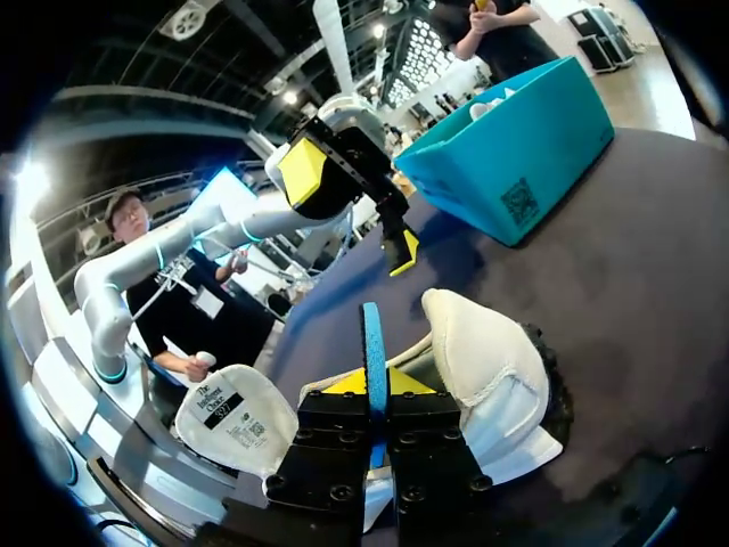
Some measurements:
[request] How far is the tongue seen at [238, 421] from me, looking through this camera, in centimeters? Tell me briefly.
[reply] Looks like 12.0 cm.
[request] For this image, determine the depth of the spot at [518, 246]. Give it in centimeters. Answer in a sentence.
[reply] Its depth is about 24.2 cm.
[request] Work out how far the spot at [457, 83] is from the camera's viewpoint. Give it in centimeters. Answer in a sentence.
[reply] The spot at [457, 83] sits about 487.3 cm away.
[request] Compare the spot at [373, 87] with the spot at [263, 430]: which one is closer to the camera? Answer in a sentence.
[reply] It looks like the spot at [263, 430] is nearer.
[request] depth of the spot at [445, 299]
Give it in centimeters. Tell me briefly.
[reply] 9.3 cm, roughly.
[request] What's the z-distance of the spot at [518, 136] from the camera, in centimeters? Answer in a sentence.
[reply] I'd estimate 18.8 cm.
